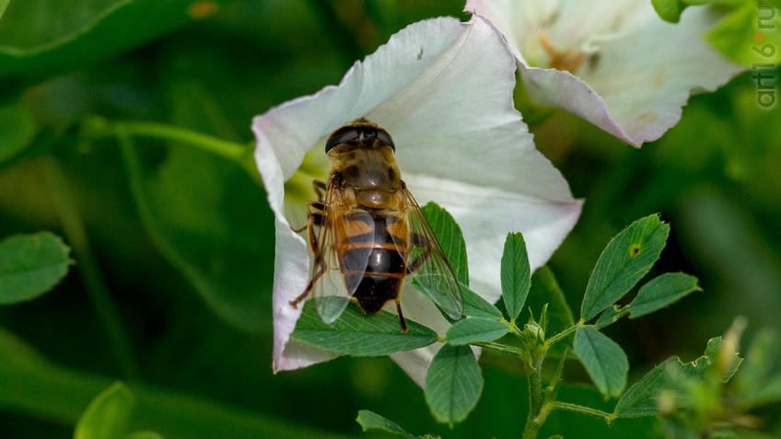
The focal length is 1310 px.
So how far is pixel [208, 263] from the fly on flower at [371, 231], in metres? Use a full sentence.
The Euclidean distance from pixel [208, 263] to the fly on flower at [371, 231] measures 0.031 m.
Is it the case that the fly on flower at [371, 231] is closer to the camera than the green leaf at [207, 227]? Yes or no?
yes
ok so pixel [208, 263] and pixel [445, 48], which one is further away from the camera in this shot
Use a full sentence.
Between pixel [208, 263] and pixel [445, 48], the one lying at greater depth is pixel [208, 263].
